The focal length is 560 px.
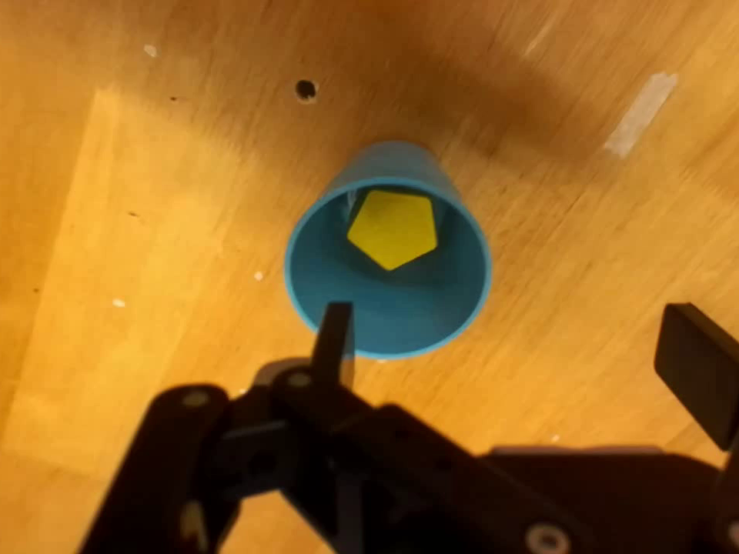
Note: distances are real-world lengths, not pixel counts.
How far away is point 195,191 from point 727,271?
0.290 m

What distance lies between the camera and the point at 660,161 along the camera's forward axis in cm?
27.4

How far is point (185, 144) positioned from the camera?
0.934ft

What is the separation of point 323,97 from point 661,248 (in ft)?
0.637

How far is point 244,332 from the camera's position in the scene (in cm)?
33.7

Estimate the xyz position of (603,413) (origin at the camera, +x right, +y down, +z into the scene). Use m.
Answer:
(0.151, 0.088, 0.353)

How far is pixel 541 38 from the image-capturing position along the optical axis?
251mm

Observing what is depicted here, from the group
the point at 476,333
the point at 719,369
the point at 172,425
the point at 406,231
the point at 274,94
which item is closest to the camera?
the point at 172,425

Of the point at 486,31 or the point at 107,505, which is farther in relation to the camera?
the point at 486,31

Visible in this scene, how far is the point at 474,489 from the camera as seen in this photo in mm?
76

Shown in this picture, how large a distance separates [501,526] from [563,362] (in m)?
0.286

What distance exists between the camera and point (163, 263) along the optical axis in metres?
0.318

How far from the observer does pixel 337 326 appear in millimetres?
139

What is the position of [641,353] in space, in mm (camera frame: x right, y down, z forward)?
(164, 46, 329)

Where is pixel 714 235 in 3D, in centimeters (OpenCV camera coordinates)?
(18.5, -2.3, 29.1)

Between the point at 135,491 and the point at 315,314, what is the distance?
13.0 centimetres

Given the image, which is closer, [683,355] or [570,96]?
[683,355]

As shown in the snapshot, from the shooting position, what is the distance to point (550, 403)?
35.1 centimetres

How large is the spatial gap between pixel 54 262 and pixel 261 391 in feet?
0.832

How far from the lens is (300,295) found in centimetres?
20.9

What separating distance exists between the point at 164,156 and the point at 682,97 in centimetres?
25.3

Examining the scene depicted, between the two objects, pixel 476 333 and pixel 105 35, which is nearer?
pixel 105 35

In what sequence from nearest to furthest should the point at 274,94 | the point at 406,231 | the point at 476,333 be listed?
the point at 406,231
the point at 274,94
the point at 476,333
